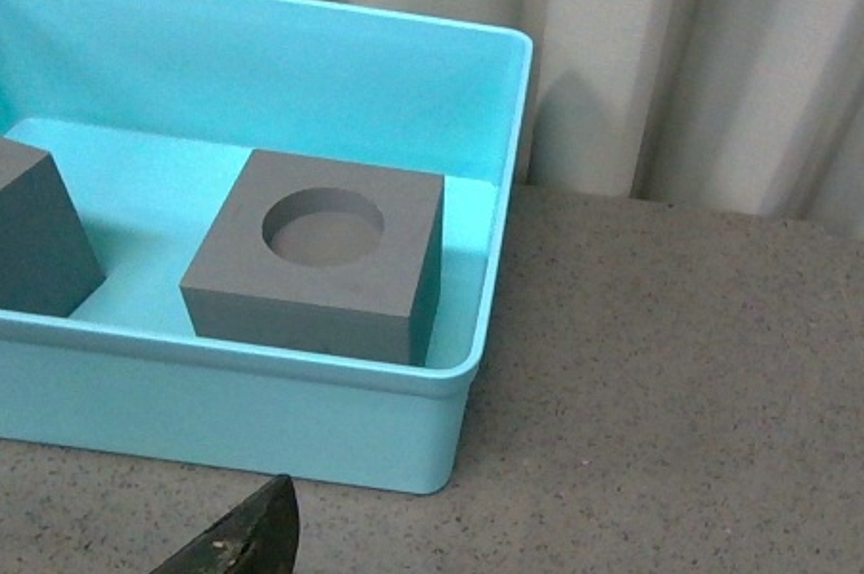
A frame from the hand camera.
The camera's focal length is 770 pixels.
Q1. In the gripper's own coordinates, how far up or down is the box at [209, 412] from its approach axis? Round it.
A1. Down 4 inches

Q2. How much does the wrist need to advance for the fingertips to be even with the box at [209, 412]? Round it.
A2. 6 inches

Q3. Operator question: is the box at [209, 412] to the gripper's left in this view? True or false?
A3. True

